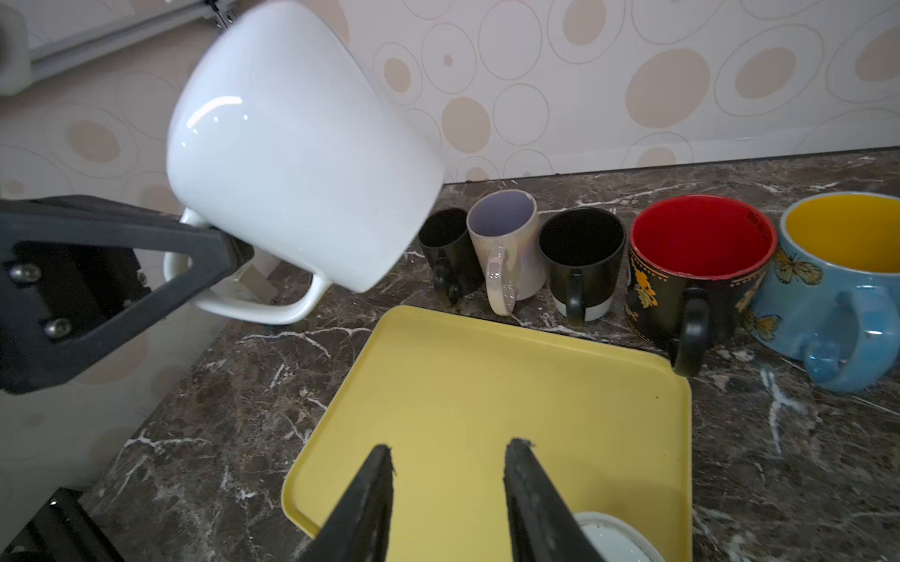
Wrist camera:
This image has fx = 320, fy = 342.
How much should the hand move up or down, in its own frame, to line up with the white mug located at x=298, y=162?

7.1 cm up

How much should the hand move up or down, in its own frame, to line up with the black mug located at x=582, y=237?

4.0 cm down

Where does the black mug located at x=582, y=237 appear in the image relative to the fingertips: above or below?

above

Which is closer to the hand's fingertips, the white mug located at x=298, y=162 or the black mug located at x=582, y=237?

the white mug

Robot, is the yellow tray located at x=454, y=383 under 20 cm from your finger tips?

no

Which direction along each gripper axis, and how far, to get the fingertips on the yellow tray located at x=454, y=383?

1.0 cm right, 19.2 cm down, 22.6 cm forward

